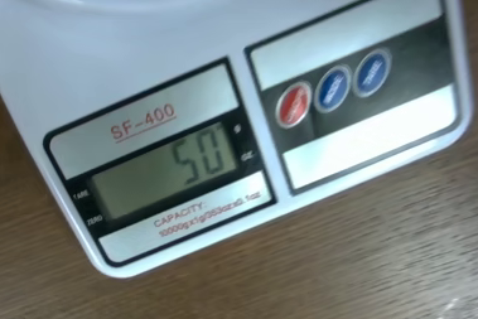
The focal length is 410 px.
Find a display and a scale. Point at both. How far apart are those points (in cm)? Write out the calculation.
Display: at (196, 159), depth ≈ 14.5 cm
Scale: at (218, 93), depth ≈ 13.8 cm
Difference across the image ≈ 2.3 cm
Depth difference = 14.5 - 13.8 = 0.7 cm
Straight-line distance = √(difference across the image² + depth difference²) = √(2.3² + 0.7²) = 2.4 cm
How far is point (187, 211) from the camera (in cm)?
15.0
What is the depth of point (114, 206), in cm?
14.7
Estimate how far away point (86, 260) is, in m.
0.170
